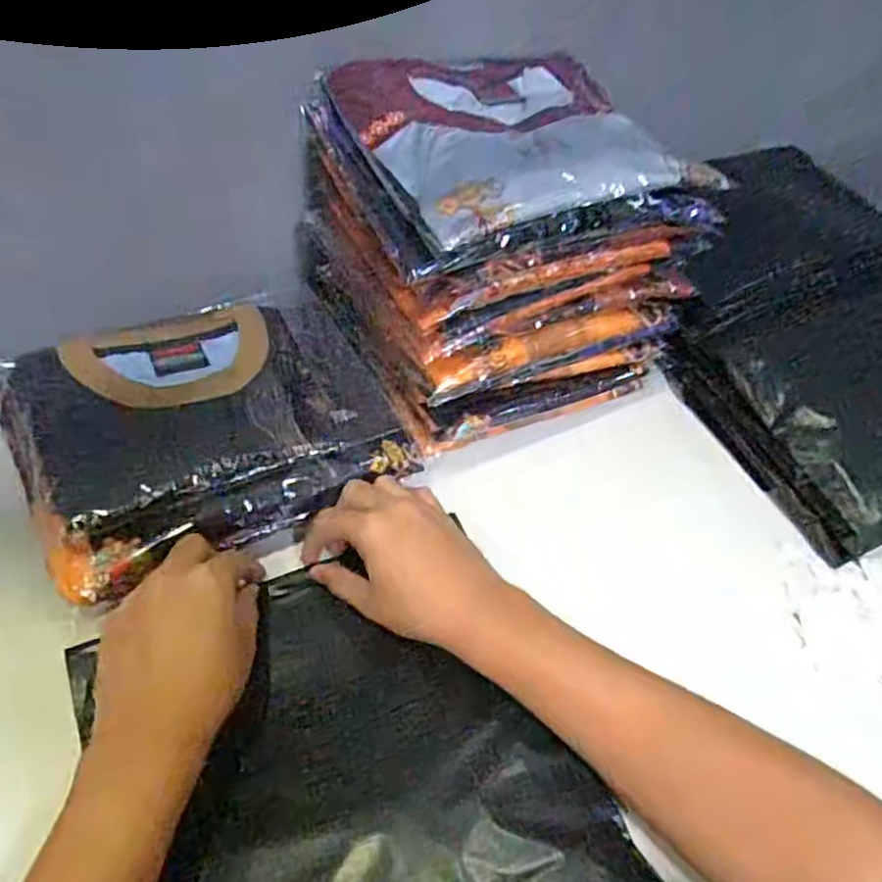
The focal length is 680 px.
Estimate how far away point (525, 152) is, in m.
0.479
